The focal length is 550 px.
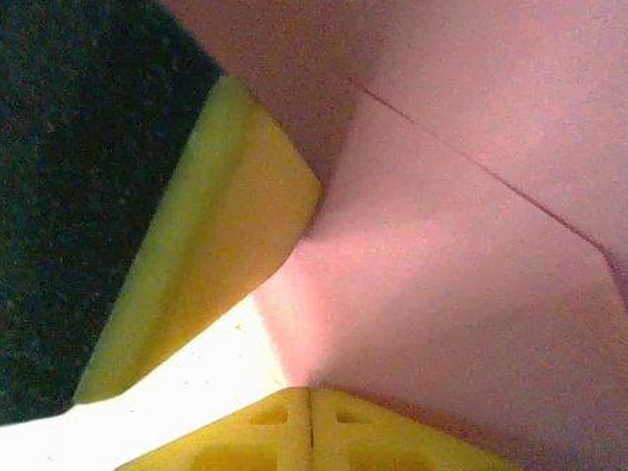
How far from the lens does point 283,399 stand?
8.7cm

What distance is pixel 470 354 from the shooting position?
3.07 inches

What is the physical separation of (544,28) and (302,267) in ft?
0.158

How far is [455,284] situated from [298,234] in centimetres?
2.3

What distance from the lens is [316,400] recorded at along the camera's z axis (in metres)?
0.086

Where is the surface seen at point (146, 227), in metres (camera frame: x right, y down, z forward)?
(-0.014, -0.001, 0.046)

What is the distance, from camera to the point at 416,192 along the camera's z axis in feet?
0.245

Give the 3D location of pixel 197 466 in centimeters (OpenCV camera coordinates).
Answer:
(-1.5, 3.0, 7.1)

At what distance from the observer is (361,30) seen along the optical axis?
2.82 inches

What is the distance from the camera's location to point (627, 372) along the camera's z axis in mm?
68

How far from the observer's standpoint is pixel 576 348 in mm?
70

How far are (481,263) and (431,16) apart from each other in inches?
1.28

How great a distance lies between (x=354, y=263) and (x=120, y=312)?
0.042m

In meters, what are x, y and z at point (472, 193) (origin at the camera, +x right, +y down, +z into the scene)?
(0.020, -0.005, 0.071)

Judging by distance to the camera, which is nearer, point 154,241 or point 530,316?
point 154,241

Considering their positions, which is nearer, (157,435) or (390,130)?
(390,130)

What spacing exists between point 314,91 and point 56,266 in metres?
0.046

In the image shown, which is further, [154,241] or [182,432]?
[182,432]

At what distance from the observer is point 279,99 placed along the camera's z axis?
3.19 inches

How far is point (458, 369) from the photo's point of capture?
80 mm

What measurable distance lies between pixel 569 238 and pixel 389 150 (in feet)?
0.083

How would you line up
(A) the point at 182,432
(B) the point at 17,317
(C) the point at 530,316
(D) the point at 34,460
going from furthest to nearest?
(D) the point at 34,460
(A) the point at 182,432
(C) the point at 530,316
(B) the point at 17,317

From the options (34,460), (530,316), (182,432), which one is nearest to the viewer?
(530,316)
